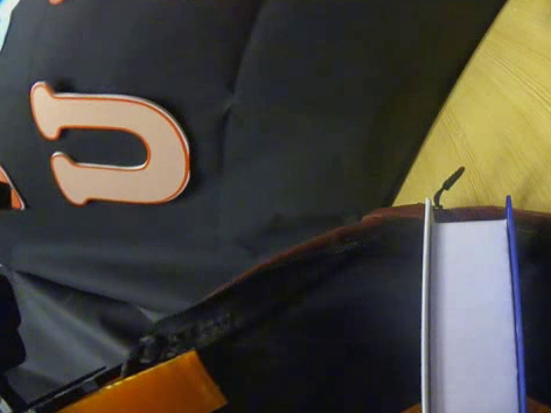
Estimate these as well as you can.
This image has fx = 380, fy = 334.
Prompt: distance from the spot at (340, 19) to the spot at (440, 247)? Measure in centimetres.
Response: ~40.4 centimetres

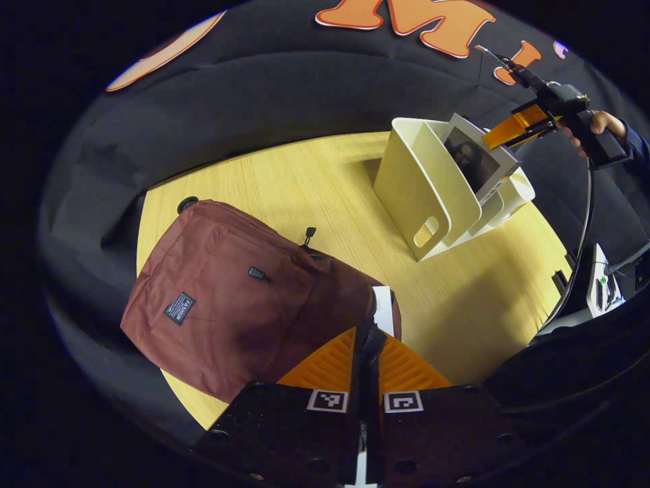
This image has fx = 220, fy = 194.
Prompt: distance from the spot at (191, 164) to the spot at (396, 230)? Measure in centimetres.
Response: ~51.8 centimetres

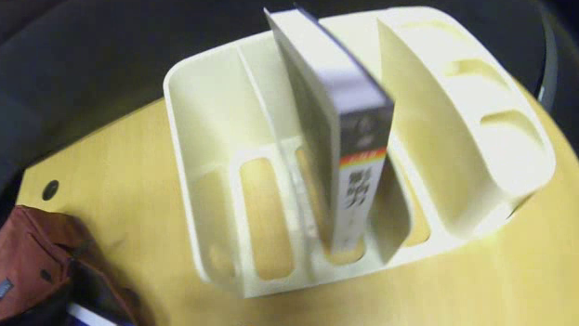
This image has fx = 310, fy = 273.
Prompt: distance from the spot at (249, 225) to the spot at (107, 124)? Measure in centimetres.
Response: ~39.0 centimetres

